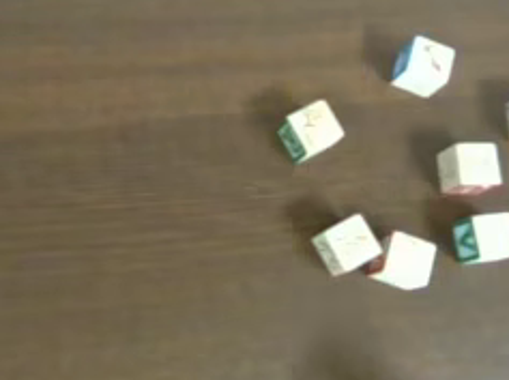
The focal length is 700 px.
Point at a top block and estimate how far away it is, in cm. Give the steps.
Location: (424, 63)
Edge pixels: (413, 93), (433, 41)
Apparent span = √((433 − 413)² + (93 − 41)²) = 56 px
Real span ≈ 4.0 cm
Distance = focal length × real span / apparent span = 700 × 4.0 / 56 = 50.0 cm
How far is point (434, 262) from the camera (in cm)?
50.4
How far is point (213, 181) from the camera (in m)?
0.503
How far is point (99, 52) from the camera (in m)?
0.519
